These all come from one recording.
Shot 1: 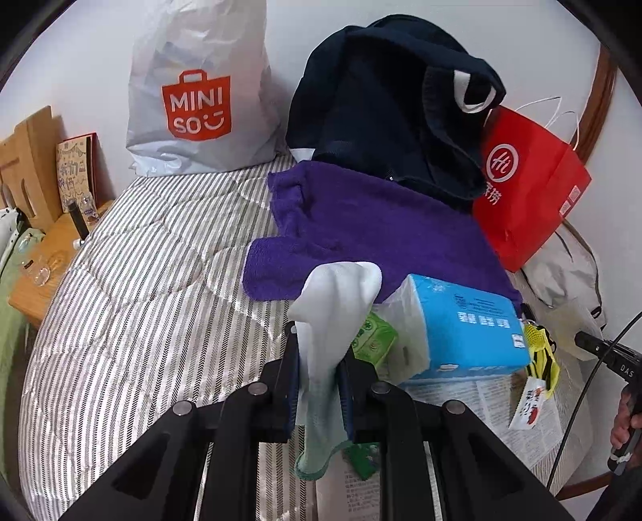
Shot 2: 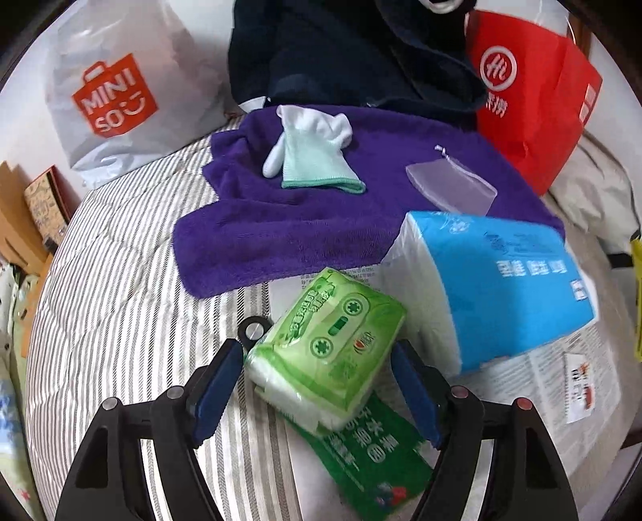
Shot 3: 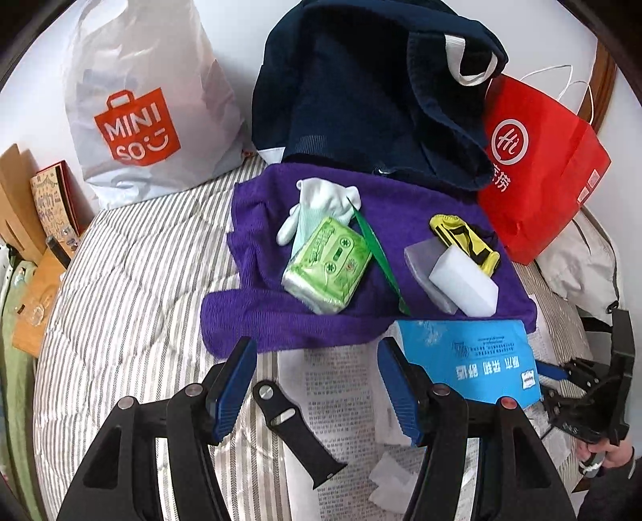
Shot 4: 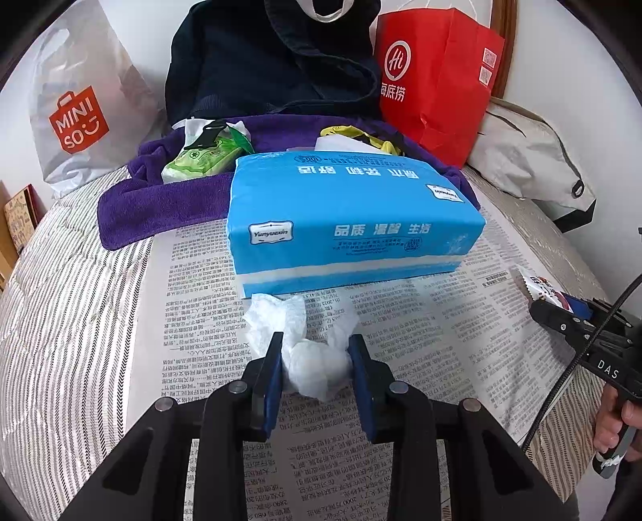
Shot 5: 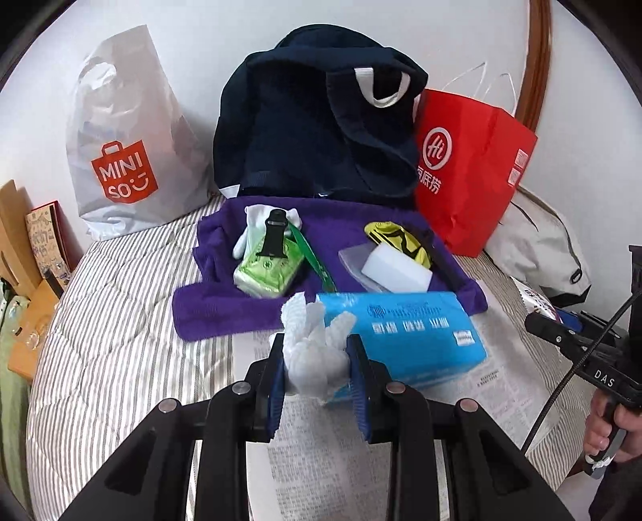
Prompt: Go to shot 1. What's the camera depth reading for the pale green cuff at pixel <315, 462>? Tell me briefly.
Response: Maybe 9.5 centimetres.

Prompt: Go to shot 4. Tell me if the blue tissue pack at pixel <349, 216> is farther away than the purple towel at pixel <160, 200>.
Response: No

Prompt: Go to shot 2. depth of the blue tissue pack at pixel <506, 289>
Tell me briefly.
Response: Its depth is about 9.4 centimetres.

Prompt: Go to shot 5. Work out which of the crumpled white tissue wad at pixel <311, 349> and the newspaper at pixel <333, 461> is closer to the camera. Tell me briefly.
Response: I'd say the crumpled white tissue wad.

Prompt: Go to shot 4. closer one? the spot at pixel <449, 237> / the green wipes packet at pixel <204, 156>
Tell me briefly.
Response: Going with the spot at pixel <449, 237>.

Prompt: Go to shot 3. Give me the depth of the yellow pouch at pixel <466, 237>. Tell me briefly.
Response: 29.4 centimetres from the camera.

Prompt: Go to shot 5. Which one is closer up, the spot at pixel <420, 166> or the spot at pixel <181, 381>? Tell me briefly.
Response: Looks like the spot at pixel <181, 381>.

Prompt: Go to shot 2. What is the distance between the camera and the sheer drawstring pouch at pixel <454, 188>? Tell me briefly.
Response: About 21.4 centimetres.

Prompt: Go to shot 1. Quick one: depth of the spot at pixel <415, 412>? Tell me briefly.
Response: Roughly 6.3 centimetres from the viewpoint.

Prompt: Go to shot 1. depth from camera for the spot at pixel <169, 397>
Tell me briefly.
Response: I'd estimate 14.2 centimetres.

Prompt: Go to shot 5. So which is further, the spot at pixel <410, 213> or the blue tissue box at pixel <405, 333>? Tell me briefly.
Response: The spot at pixel <410, 213>.

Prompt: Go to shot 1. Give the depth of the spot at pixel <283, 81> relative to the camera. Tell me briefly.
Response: Approximately 34.6 centimetres.

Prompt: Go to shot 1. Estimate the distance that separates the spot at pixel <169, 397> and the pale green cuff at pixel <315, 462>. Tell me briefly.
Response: About 11.8 centimetres, straight-line.

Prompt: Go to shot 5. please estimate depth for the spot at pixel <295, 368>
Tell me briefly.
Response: It's about 9.9 centimetres away.

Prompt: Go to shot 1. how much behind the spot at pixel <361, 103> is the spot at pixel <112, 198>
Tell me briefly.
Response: Close to 13.9 centimetres.

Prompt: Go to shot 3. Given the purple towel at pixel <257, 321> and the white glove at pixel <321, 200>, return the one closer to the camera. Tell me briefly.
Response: The purple towel is nearer the lens.

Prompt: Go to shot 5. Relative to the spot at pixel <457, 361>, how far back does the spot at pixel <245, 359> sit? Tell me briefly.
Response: Around 3.6 centimetres deeper.

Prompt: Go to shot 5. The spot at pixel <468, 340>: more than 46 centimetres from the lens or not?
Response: No

